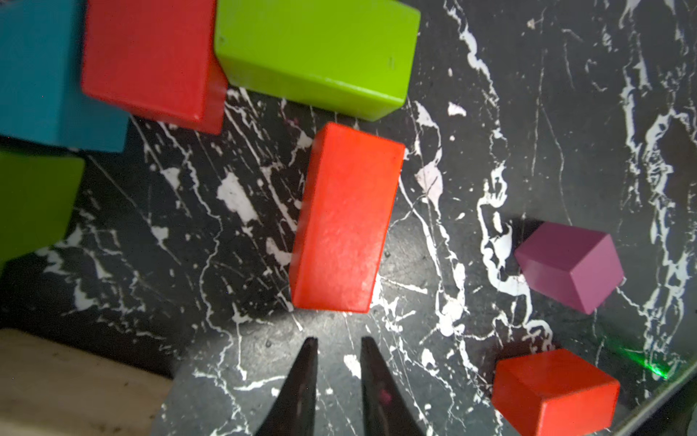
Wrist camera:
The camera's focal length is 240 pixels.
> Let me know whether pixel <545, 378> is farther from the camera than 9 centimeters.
yes
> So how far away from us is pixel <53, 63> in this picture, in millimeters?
Depth: 57 millimeters.
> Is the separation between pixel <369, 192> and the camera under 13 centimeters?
yes
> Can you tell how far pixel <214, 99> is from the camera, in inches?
Its depth is about 3.1 inches.
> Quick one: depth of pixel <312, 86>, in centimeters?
7.9 centimeters from the camera.
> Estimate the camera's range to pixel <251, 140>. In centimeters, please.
9.7 centimeters from the camera.
